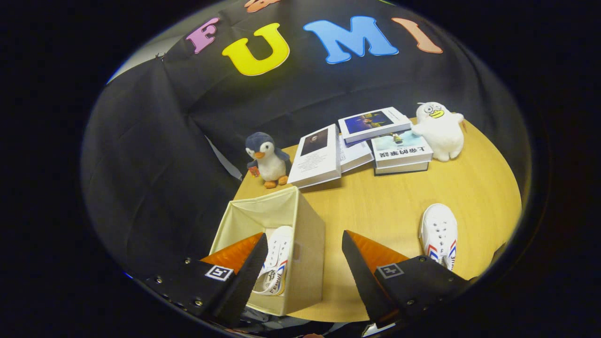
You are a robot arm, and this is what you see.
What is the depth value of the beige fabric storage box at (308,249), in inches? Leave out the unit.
9.6
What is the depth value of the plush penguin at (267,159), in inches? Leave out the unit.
20.9
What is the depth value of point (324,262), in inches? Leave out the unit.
12.1
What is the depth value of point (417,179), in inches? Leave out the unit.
13.9
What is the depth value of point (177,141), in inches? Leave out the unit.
26.6
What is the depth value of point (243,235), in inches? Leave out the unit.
13.7
